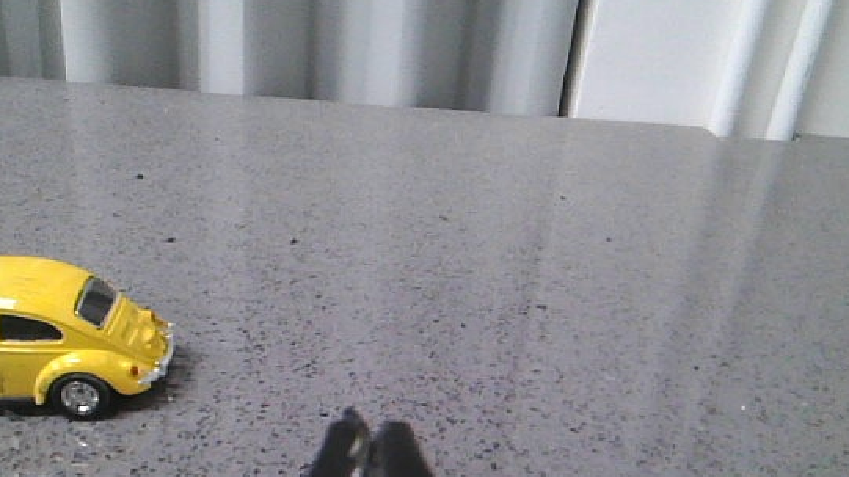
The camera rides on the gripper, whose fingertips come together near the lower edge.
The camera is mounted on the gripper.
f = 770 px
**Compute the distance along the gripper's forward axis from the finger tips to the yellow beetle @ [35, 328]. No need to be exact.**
about 5 inches

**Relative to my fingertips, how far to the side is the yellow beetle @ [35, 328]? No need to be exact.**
4 inches to the left

